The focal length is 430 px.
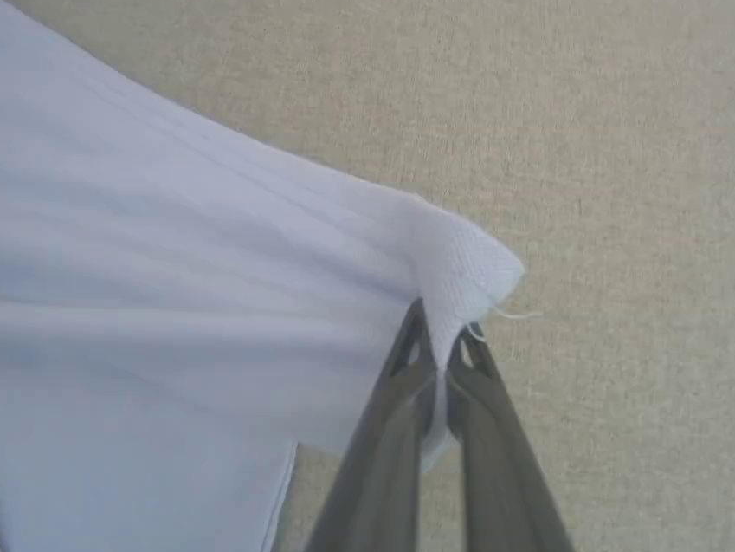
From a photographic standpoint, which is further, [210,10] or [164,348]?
[210,10]

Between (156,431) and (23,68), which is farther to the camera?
(23,68)

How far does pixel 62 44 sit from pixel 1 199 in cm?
9.3

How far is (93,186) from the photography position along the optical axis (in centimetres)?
19.7

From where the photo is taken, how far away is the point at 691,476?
0.17m

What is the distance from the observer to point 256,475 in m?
0.18

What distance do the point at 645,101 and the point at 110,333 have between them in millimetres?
283

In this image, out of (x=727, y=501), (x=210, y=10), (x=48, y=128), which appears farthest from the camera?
(x=210, y=10)

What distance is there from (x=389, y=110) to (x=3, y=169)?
0.18 m

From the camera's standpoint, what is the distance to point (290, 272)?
187 mm

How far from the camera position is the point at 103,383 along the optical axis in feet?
0.62

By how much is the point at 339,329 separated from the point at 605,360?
0.12 meters

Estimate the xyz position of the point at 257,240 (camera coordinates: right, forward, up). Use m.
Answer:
(-0.046, 0.189, 0.015)

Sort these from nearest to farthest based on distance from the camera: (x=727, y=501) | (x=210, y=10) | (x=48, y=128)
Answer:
(x=727, y=501)
(x=48, y=128)
(x=210, y=10)

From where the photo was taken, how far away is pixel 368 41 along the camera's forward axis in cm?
22.8

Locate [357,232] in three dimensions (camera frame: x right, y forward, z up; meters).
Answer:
(-0.003, 0.185, 0.019)

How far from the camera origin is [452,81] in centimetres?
21.9

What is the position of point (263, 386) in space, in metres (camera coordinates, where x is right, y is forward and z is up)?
(-0.042, 0.183, -0.046)

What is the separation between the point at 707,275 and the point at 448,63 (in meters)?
0.17

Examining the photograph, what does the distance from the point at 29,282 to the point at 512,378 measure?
0.687 feet

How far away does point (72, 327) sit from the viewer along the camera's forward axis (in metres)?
0.19

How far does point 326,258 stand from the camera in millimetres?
183

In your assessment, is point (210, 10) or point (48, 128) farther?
point (210, 10)
